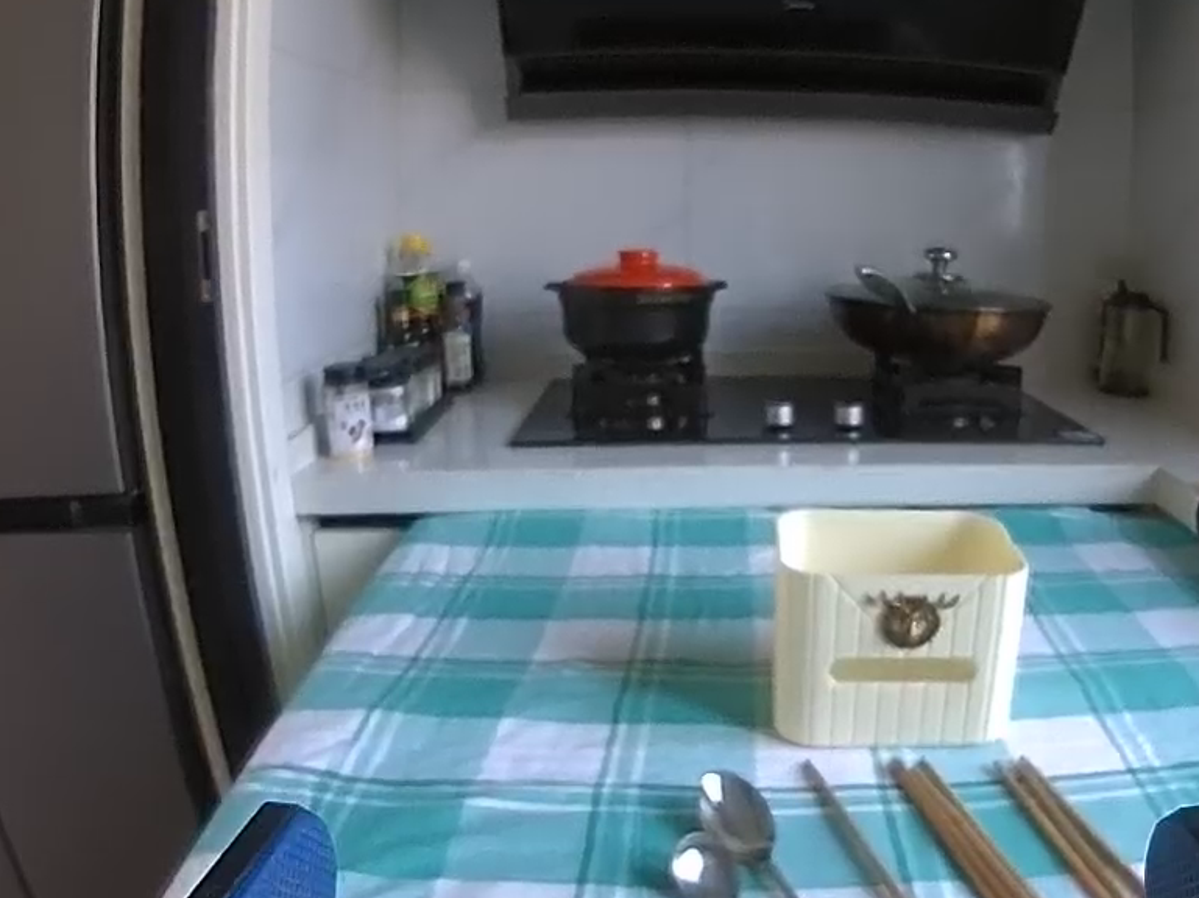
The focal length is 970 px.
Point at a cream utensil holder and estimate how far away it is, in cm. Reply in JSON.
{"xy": [897, 613], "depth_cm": 60.2}
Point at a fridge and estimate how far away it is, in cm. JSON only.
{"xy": [47, 641], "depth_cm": 102.3}
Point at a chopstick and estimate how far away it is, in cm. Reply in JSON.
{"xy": [862, 853], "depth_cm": 52.4}
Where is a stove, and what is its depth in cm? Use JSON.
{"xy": [610, 403], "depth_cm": 129.2}
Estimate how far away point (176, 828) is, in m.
1.121
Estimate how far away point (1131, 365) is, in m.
1.526
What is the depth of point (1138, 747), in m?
0.625
